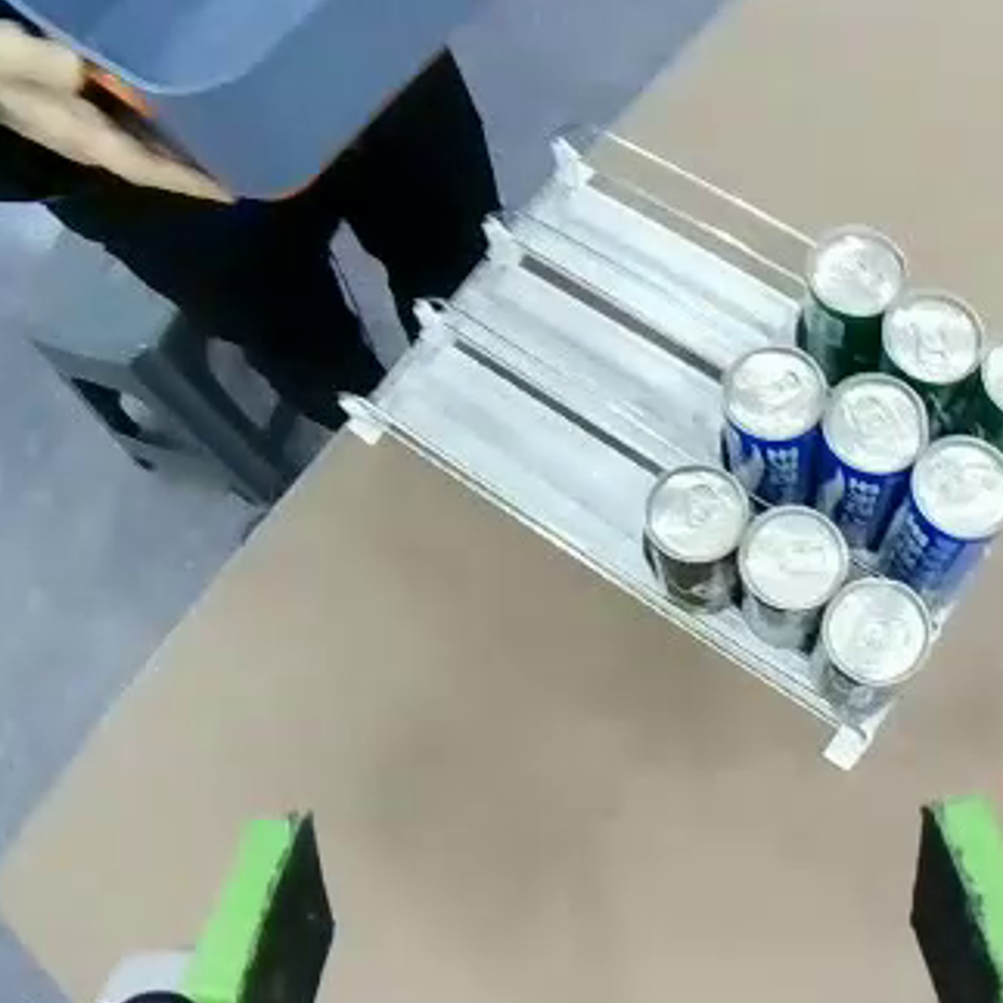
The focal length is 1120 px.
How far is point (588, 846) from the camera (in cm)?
61.7
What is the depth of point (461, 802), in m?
0.633
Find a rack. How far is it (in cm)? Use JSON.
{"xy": [551, 386], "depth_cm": 70.7}
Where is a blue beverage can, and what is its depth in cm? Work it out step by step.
Location: (877, 417)
Edge pixels: (823, 443), (907, 475)
Apparent size = √((907 - 823)² + (475 - 443)²) = 90 px
Actual size ≈ 4.3 cm
Depth = focal length · actual size / apparent size = 1120 · 4.3 / 90 = 53.5 cm
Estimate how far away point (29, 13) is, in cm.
47.3
